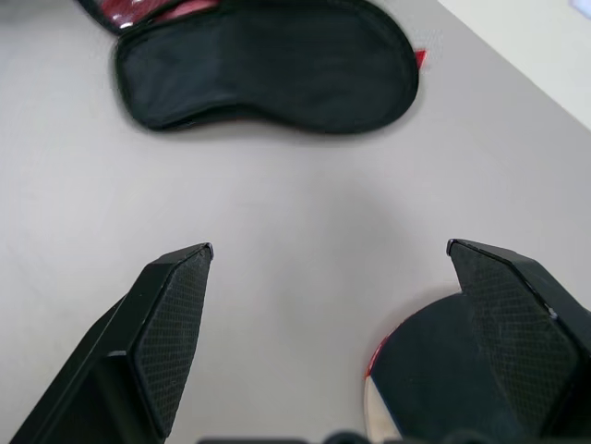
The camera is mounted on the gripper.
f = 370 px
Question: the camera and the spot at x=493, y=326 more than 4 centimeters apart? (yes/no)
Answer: yes

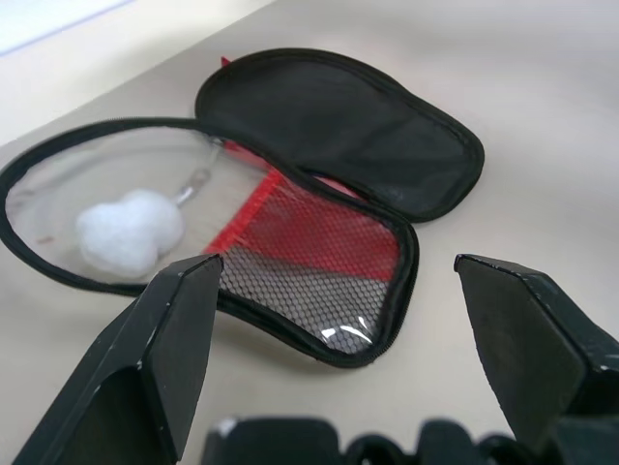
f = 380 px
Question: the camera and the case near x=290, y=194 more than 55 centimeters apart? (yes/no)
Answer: no

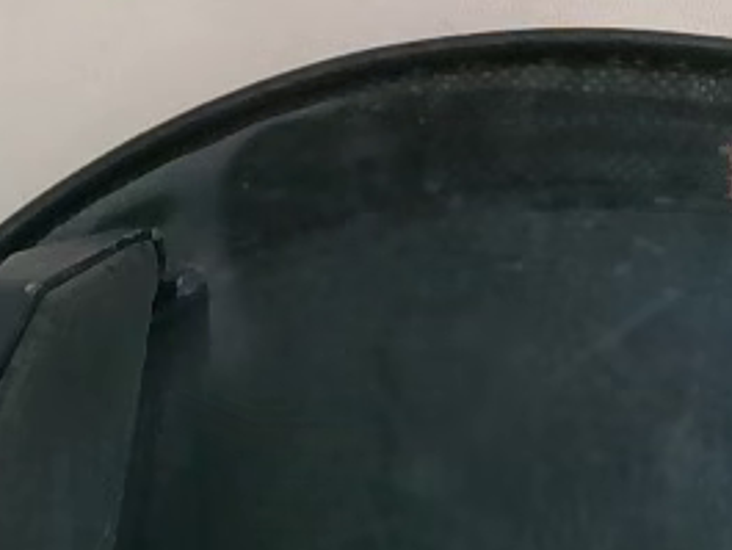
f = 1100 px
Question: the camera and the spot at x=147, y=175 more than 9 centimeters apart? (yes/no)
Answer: yes

